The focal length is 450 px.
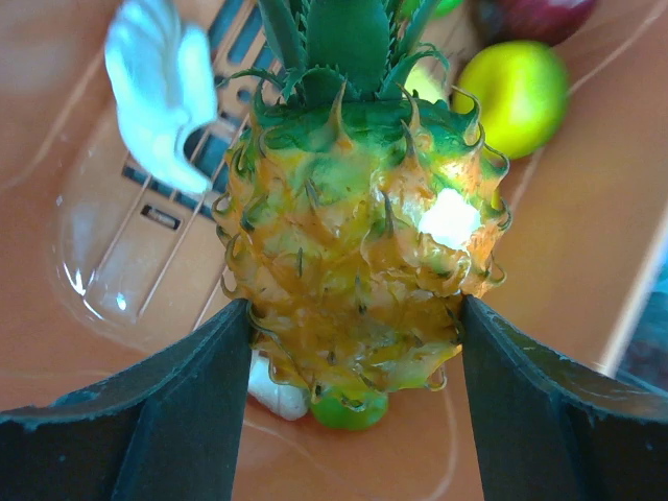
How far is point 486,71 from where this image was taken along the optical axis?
0.270m

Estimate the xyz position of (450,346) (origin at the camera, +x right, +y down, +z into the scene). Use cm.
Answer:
(3.6, 2.9, 13.6)

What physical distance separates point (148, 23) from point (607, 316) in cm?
24.8

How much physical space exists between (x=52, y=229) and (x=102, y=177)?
4.0 centimetres

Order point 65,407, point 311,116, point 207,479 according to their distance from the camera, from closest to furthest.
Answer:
point 65,407 < point 207,479 < point 311,116

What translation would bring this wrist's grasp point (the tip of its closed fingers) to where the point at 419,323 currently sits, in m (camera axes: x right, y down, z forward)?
(0.016, 0.002, -0.021)

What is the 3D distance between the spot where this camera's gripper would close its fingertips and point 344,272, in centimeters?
3.2

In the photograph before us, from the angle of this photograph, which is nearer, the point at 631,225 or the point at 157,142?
the point at 631,225

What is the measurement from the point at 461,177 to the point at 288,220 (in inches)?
1.92

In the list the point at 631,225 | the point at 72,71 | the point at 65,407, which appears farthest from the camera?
the point at 72,71

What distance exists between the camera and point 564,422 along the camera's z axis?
0.221ft

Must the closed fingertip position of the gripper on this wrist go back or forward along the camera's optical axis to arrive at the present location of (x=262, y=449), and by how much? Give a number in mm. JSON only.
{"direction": "forward", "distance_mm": 94}

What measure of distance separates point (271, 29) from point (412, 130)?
48 millimetres

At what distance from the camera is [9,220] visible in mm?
245

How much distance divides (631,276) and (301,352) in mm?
159

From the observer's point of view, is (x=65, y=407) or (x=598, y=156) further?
(x=598, y=156)

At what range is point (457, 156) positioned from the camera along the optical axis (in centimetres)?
12.1

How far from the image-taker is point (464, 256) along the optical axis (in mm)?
125

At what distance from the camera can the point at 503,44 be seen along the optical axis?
271 millimetres

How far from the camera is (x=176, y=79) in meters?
0.232

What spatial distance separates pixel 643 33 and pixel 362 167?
0.243 meters

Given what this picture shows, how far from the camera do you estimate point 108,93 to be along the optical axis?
269 millimetres

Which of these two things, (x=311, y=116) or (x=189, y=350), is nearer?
(x=189, y=350)

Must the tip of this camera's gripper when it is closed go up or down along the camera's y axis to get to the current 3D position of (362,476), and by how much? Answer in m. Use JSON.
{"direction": "down", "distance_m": 0.099}

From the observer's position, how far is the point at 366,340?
0.129 m

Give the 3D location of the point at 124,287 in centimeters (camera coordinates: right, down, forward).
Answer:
(-12.4, 2.2, 27.6)

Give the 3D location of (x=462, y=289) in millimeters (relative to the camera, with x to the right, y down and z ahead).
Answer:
(38, 11, 129)
